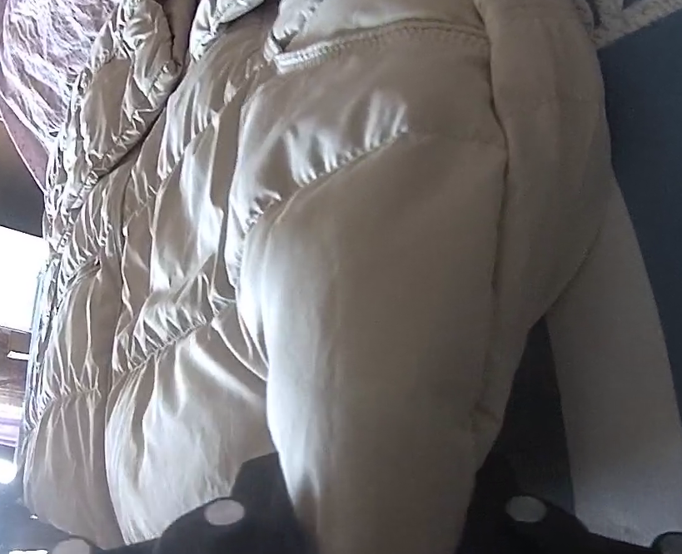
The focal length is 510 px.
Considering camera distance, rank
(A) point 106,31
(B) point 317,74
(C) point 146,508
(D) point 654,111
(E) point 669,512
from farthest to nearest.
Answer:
(A) point 106,31 > (C) point 146,508 > (B) point 317,74 > (D) point 654,111 > (E) point 669,512

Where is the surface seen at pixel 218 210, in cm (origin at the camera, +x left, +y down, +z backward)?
(4.9, -2.6, -19.9)

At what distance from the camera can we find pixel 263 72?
0.663 ft

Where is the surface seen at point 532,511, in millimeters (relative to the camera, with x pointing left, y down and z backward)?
(-32, 40, -77)

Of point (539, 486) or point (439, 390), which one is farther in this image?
point (539, 486)

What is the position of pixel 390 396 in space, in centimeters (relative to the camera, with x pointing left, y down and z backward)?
(-0.9, 2.1, -8.7)

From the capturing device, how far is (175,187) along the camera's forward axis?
0.247 metres

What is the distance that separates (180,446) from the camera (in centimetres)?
17.0

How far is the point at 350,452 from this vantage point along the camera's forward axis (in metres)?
0.086

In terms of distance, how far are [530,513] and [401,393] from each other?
1.23 inches

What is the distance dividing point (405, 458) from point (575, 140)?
7.9 cm

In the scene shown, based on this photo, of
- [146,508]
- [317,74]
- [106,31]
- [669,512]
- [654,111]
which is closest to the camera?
[669,512]

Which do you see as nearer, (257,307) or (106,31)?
(257,307)

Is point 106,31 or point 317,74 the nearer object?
point 317,74

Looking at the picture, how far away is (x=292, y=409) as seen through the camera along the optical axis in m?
0.095

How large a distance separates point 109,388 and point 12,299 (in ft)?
11.424

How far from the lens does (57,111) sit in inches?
26.17

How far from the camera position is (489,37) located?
112 millimetres

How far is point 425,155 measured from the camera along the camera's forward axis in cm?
10.0

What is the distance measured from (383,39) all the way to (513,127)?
0.145 feet

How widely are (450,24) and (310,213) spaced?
6.1 cm

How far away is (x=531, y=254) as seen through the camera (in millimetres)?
101

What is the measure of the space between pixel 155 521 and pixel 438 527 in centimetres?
14.6
